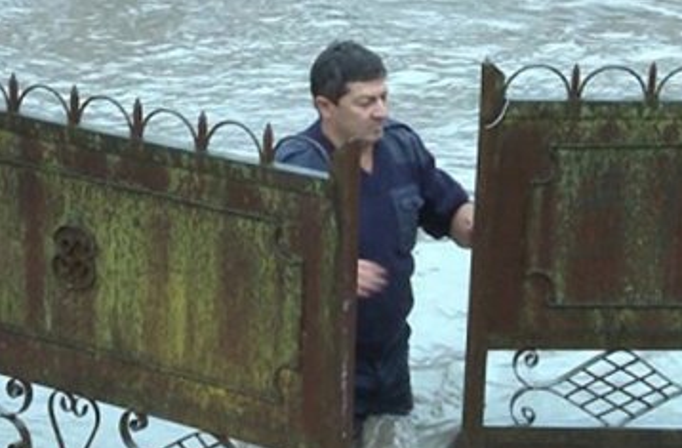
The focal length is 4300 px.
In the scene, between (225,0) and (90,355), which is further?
(225,0)

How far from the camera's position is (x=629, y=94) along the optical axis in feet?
66.8

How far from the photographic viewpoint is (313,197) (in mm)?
10671

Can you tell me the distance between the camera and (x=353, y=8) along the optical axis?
24.1 m

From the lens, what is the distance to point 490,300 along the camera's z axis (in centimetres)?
1222

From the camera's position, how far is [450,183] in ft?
41.5

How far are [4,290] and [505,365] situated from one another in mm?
3000

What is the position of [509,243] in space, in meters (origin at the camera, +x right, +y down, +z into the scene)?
(0.47, 0.05, 12.11)

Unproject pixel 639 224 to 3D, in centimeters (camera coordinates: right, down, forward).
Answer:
(84, 0, 1212)

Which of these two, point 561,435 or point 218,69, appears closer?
point 561,435

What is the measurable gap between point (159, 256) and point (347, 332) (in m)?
0.78

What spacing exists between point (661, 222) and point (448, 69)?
362 inches

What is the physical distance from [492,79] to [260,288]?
1.04 metres

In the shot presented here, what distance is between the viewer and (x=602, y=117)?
1190 centimetres

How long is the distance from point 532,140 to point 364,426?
1376 millimetres

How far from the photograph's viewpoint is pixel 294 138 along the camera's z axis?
12.1 m

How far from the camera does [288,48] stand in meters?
22.1

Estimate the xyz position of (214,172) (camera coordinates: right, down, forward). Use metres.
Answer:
(-0.32, -0.13, 10.99)

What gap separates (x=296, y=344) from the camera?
10.9m

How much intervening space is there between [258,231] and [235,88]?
9.52 m

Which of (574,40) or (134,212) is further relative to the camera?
(574,40)
